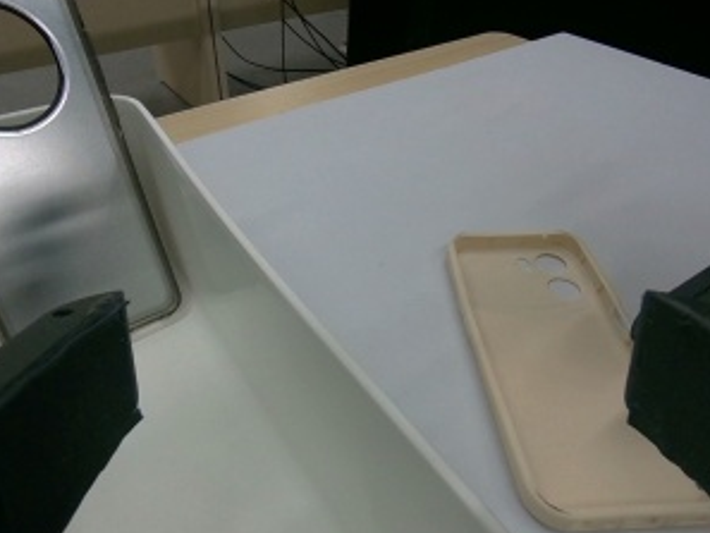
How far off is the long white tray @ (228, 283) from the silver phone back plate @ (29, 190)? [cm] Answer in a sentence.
A string stretched from the silver phone back plate @ (29, 190) to the long white tray @ (228, 283) would measure 10.7 cm.

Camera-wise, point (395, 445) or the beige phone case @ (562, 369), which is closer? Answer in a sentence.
Comparing point (395, 445) with the beige phone case @ (562, 369), the nearer to the camera is point (395, 445).

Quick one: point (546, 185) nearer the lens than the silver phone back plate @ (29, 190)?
no

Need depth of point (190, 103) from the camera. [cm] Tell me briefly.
Measured from the camera, point (190, 103) is 191.2 cm away.

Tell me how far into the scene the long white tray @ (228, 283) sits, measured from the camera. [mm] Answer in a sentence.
In camera coordinates, the long white tray @ (228, 283) has a depth of 197 mm.

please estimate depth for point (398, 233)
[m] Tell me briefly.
Looking through the camera, point (398, 233) is about 0.333 m away.

